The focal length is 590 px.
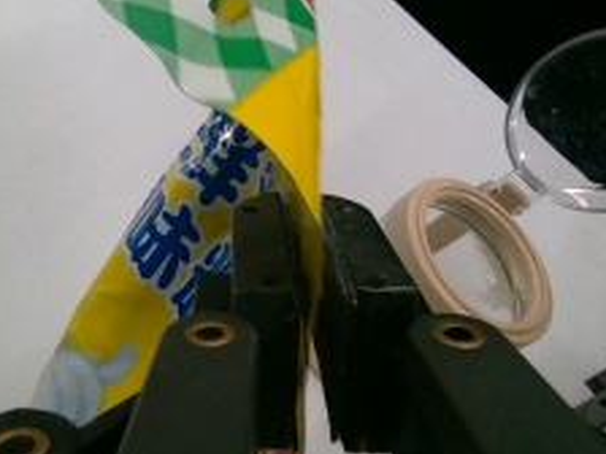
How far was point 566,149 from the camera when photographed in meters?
0.272

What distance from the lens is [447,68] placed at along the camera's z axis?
53.6 centimetres

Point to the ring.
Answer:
[477, 258]

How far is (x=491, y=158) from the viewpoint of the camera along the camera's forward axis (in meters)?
0.495

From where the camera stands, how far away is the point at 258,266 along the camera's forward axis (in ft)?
0.289

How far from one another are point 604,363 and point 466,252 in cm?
19.8

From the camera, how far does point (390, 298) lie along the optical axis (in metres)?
0.080

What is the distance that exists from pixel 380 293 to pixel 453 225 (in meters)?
0.223

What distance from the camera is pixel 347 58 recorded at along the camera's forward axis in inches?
18.24

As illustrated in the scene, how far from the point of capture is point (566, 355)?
0.413 meters

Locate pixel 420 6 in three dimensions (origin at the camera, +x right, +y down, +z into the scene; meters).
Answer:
(0.170, -0.324, 0.889)

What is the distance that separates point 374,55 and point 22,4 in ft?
0.897

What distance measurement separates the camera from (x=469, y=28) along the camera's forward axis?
895mm

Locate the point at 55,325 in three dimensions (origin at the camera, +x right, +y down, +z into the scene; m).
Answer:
(-0.103, 0.041, 0.234)

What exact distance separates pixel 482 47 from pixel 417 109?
1.639 ft

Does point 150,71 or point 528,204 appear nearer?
point 528,204

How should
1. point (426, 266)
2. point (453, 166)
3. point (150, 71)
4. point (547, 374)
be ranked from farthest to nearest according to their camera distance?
point (453, 166) > point (547, 374) > point (150, 71) > point (426, 266)

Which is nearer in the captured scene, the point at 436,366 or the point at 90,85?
the point at 436,366
